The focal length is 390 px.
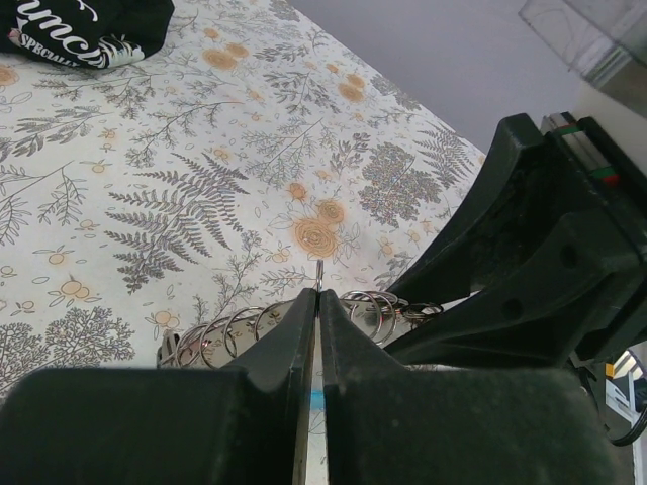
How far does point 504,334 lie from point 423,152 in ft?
1.321

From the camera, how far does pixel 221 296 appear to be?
0.953 feet

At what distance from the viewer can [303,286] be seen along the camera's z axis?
32.6 cm

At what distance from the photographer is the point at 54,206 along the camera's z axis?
0.277 meters

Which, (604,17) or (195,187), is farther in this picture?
(195,187)

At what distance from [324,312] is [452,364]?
0.356ft

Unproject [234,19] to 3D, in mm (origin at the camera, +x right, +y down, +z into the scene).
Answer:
(-126, -312, 533)

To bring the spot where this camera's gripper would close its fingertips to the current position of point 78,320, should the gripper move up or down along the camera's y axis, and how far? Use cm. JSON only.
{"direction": "down", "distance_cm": 2.7}

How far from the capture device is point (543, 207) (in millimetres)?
159

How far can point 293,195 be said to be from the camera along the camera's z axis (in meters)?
0.382

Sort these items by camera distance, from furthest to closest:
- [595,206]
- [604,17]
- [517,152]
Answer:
[517,152] > [595,206] > [604,17]

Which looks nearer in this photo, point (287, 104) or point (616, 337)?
point (616, 337)

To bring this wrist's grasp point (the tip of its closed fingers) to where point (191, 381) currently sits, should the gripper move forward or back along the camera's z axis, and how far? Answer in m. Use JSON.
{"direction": "back", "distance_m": 0.116}

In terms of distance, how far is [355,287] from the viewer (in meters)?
0.348

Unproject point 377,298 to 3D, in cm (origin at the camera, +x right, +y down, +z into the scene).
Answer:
(2.6, 2.6, 20.1)

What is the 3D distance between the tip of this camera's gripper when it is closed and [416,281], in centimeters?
6.7

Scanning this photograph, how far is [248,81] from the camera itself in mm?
463

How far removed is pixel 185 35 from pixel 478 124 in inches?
17.97

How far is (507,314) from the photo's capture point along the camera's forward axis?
0.479 feet

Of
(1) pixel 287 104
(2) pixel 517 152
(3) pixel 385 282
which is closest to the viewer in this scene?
(2) pixel 517 152

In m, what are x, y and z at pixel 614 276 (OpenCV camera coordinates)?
(0.084, 0.008, 0.114)

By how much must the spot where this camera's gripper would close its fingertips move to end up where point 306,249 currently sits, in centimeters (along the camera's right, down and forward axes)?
(-1.3, -1.7, 20.1)

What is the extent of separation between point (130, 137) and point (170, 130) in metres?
0.037

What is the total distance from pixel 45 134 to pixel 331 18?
51.5 centimetres

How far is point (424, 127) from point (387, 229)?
0.795 feet

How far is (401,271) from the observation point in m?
0.384

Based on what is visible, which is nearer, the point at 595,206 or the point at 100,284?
the point at 595,206
